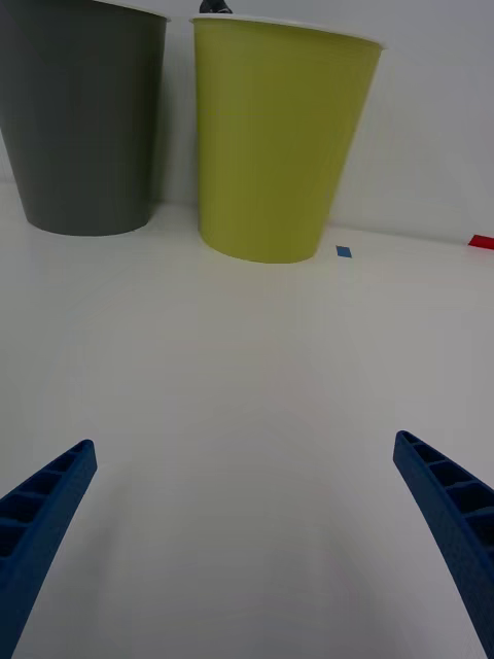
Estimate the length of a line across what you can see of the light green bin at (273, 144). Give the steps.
Real size ≈ 23.0 cm
Opposite edges: (232, 256), (289, 23)
Apparent size = √((289 − 232)² + (256 − 23)²) = 240 px
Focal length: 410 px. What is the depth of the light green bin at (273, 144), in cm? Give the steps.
Depth = focal length × real size / apparent size = 410 × 23.0 / 240 = 39.3 cm
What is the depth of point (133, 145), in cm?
45.6
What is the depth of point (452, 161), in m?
0.57
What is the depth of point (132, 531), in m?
0.19
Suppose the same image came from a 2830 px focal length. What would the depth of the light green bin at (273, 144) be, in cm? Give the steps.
Depth = focal length × real size / apparent size = 2830 × 23.0 / 240 = 271.2 cm
